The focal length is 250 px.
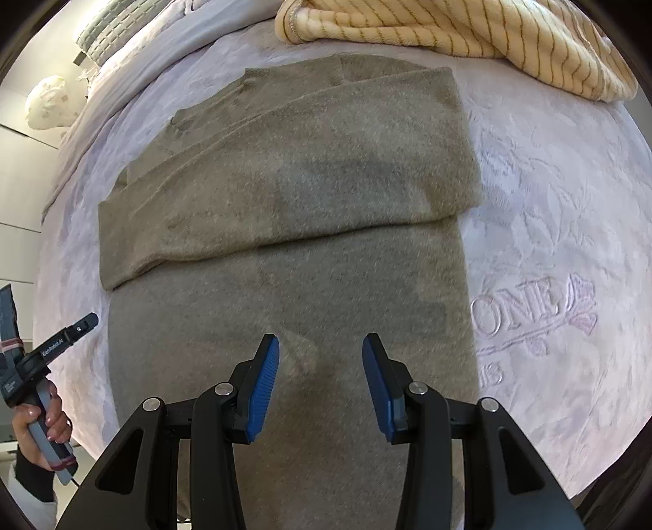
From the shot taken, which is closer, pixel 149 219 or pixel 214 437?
pixel 214 437

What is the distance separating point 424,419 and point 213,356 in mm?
172

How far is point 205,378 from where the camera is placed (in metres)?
0.18

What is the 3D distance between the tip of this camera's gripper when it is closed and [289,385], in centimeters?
5.1

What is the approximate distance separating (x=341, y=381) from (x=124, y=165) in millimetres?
440

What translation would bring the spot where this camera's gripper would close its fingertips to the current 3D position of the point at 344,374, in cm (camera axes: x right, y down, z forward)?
(1.4, 2.4, 2.0)

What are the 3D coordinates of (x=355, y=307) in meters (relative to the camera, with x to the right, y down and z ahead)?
(0.022, 0.020, 0.158)

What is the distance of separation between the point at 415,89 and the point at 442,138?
6.1 centimetres

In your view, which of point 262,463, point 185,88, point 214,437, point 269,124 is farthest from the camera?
point 185,88

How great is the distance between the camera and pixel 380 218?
0.16m

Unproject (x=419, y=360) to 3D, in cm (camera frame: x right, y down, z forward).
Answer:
(6.0, 5.0, 13.7)

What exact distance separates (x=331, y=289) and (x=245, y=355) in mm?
80

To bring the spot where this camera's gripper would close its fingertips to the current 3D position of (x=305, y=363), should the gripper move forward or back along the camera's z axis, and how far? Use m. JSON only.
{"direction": "forward", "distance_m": 0.029}

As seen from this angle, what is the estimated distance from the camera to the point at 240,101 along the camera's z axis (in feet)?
0.71

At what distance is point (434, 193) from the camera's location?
0.15 meters

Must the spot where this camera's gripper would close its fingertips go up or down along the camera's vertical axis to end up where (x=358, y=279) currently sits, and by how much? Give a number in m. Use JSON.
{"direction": "up", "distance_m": 0.035}

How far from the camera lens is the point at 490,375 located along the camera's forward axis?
4.87 inches

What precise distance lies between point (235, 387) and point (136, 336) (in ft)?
0.77

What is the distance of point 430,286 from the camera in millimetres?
147

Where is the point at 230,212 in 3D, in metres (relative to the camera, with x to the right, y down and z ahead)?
(-0.074, -0.053, 0.194)

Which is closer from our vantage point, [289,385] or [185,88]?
[289,385]

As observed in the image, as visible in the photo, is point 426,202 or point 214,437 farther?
point 426,202

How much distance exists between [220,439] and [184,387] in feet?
0.57

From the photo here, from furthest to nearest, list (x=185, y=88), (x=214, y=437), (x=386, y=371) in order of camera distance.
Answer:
(x=185, y=88), (x=386, y=371), (x=214, y=437)

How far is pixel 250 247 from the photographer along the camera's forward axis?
7.32 inches

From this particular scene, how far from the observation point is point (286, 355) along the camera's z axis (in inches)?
6.44

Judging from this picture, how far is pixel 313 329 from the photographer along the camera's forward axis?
0.16m
